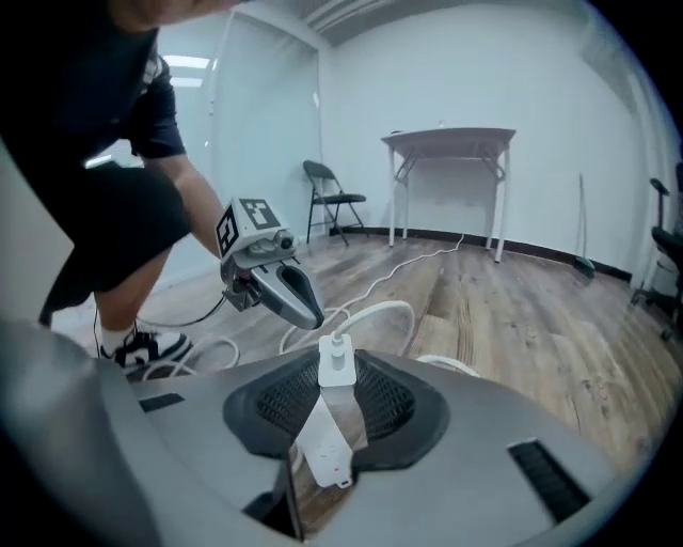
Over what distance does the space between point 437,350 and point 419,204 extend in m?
1.48

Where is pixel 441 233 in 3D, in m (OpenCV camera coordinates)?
(0.975, -0.351, 1.363)

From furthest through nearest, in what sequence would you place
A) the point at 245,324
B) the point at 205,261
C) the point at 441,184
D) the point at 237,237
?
the point at 441,184 → the point at 205,261 → the point at 245,324 → the point at 237,237

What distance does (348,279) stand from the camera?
2.348 feet

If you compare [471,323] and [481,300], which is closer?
[471,323]

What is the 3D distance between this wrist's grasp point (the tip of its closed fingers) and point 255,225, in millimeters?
166

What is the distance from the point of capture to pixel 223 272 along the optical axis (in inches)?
7.49

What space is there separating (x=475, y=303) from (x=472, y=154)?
1.18m

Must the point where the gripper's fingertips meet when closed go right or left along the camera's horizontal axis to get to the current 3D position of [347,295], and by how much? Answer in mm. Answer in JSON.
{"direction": "right", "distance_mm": 37}

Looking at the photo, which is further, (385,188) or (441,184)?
(385,188)

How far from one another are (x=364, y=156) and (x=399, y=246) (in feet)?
3.61

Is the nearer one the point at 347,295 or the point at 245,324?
the point at 245,324

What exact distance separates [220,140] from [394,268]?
1500 millimetres

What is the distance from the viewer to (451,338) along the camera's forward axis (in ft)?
1.10

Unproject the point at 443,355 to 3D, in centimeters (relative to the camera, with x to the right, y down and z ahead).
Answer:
(23.2, 18.9, 29.7)

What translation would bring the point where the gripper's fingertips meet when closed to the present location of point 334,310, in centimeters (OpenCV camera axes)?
(-0.7, 7.3, 39.0)

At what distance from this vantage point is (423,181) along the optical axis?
4.254 ft

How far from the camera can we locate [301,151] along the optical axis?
139.2 cm

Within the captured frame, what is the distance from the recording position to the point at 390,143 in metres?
0.93

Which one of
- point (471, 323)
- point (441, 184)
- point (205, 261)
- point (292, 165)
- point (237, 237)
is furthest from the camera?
point (292, 165)

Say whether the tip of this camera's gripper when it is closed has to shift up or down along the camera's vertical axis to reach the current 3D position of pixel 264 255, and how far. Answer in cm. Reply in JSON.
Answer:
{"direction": "up", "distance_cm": 7.2}

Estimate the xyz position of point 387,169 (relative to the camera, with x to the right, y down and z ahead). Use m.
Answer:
(0.498, -1.029, 1.446)

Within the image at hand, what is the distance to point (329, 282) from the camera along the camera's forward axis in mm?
697

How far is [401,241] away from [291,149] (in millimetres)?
1379

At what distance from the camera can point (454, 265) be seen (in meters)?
0.78

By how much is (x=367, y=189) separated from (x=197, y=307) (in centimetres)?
178.4

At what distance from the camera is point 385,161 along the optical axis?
1.42 m
